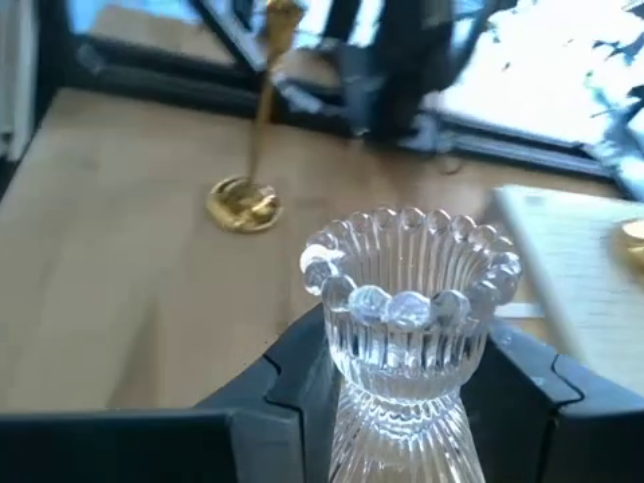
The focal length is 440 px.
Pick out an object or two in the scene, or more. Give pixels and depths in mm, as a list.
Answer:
- fluted cup (409, 269): 101 mm

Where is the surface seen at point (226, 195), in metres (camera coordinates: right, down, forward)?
(-0.088, -0.043, 0.412)

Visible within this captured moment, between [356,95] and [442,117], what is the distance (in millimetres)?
120

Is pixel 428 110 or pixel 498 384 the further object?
pixel 428 110

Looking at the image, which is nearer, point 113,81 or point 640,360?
point 640,360

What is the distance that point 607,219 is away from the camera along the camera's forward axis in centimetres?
28.9

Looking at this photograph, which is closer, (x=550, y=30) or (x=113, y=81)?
(x=113, y=81)

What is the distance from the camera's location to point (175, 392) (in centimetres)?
30.3

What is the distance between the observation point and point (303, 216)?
431 mm

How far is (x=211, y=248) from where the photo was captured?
1.253 ft

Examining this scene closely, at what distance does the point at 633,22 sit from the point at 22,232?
159.91 inches

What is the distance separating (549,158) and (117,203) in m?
0.553

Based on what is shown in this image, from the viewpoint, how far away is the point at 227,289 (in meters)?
0.361

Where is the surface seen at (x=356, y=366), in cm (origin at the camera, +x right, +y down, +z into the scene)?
(0.7, 2.5, 8.5)

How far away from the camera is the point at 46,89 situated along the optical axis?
43.4 centimetres

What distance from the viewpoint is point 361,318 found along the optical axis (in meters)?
0.075

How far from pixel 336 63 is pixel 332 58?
0.018 metres

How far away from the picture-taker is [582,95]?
2.958 m
